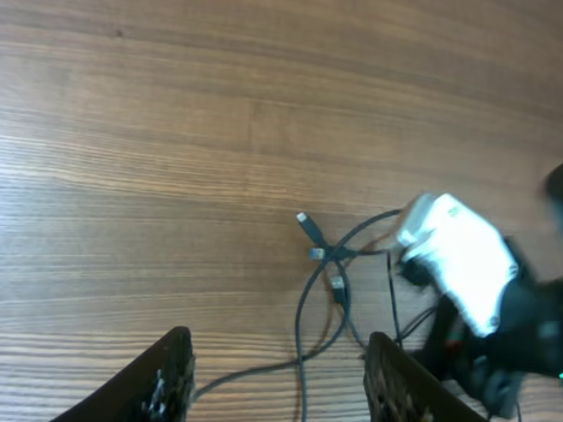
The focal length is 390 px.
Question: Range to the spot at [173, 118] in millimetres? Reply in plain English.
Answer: The depth is 356 millimetres.

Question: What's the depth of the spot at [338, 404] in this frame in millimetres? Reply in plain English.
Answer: Around 389 millimetres.

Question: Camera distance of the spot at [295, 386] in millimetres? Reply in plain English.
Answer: Somewhere near 377 millimetres.

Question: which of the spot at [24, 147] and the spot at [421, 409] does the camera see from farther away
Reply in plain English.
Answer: The spot at [24, 147] lies farther out.

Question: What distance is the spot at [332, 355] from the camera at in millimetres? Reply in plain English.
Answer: Maybe 390 millimetres.

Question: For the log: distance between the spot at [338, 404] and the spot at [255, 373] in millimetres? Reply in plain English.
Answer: I'd say 95 millimetres.

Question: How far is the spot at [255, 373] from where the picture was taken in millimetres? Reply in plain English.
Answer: Its depth is about 364 millimetres.

